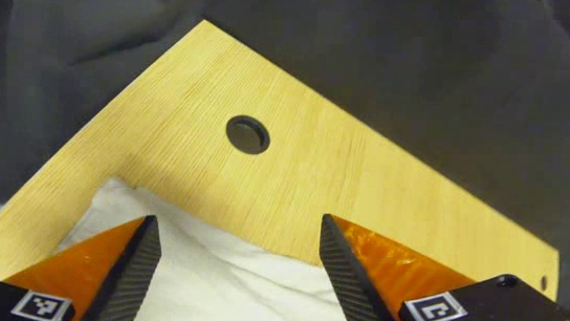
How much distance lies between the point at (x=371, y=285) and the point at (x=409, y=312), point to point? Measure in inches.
0.9 in
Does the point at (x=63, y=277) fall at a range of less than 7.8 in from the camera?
Yes
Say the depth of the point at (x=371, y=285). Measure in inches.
4.0 in
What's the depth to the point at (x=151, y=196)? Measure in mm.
304 mm
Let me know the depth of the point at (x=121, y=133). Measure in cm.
32.1 cm
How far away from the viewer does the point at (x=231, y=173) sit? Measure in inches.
14.7 in
